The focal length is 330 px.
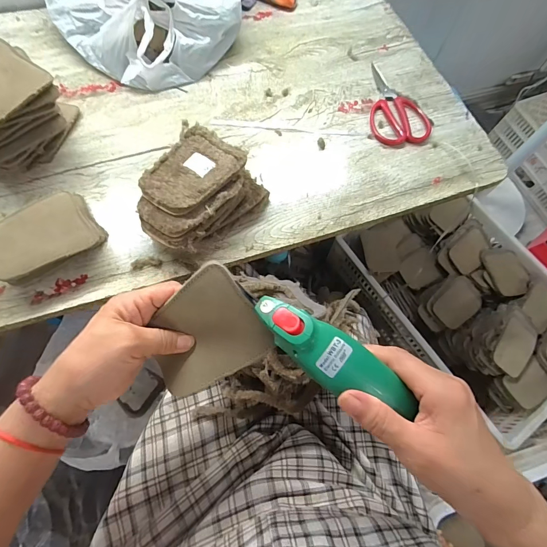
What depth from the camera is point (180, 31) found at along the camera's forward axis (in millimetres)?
537

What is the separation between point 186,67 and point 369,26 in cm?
39.2

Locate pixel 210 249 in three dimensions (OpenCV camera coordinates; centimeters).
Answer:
(-8.6, -3.3, 45.3)

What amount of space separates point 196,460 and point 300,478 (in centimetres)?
11.5

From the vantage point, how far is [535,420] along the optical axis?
718 millimetres

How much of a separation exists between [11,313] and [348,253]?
2.265ft

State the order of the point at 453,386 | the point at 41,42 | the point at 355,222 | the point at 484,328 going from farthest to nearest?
the point at 484,328 > the point at 41,42 > the point at 355,222 > the point at 453,386

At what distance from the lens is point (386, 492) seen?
0.385 metres

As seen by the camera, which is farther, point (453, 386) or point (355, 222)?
point (355, 222)

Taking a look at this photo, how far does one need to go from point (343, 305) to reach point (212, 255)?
0.687ft

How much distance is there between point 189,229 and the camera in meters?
0.400

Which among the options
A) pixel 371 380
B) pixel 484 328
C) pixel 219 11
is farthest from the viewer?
pixel 484 328

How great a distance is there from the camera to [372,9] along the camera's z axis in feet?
2.285

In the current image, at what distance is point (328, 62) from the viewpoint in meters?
0.624

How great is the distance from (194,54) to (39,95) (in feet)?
0.841

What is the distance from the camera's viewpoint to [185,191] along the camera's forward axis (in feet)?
1.344

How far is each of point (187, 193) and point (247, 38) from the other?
0.421 metres

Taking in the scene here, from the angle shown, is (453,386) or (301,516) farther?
(301,516)

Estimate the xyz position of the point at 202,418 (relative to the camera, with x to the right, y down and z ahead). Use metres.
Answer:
(-0.081, 0.164, 0.376)

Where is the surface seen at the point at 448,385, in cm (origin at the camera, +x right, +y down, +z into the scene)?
(11.6, 7.4, 22.1)

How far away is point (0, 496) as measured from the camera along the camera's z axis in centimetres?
22.2

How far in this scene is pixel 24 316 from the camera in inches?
15.83
